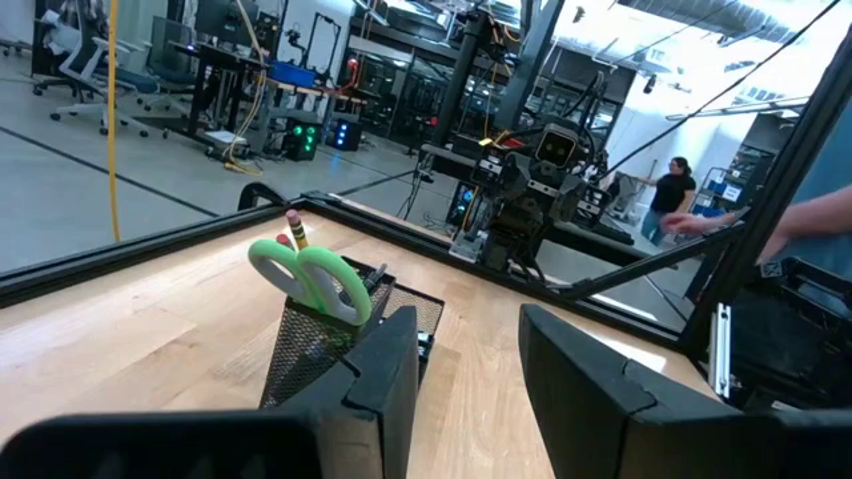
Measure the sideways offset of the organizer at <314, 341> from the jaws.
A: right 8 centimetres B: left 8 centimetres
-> B
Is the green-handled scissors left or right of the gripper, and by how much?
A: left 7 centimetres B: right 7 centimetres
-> A
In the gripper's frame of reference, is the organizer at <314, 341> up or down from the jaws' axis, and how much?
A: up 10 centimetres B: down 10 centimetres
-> B
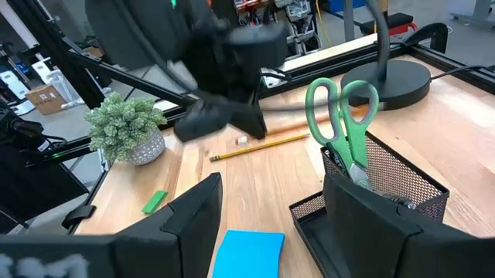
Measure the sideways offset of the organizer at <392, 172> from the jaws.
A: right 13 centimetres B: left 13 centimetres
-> A
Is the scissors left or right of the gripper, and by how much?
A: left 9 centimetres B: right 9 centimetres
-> B
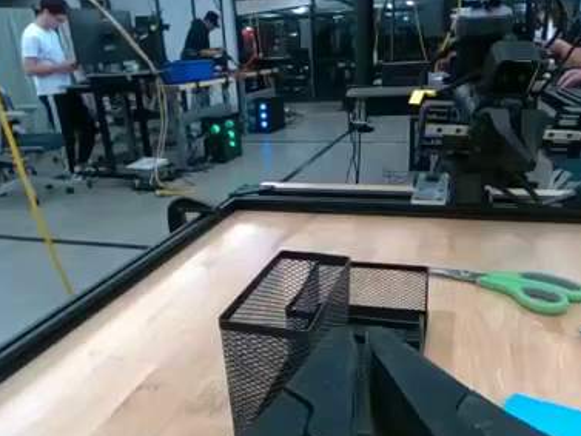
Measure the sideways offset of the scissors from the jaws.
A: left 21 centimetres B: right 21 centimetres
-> B
